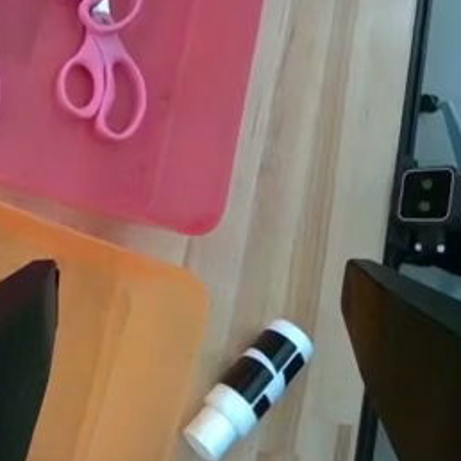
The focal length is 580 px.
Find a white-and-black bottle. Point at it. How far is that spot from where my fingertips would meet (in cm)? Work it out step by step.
Where the fingertips would meet: at (205, 282), depth ≈ 11.0 cm
White-and-black bottle: at (252, 388), depth ≈ 35.7 cm
Forward = object depth − fingertip depth = 35.7 − 11.0 = 24.7 cm
Right of the fingertips ≈ 5.2 cm
Down from the fingertips ≈ 10.9 cm
Straight-line distance = √(forward² + right² + down²) = √(24.7² + 5.2² + 10.9²) = 27.5 cm
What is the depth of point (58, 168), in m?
0.335
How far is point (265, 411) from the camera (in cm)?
36.3
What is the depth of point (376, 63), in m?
0.486
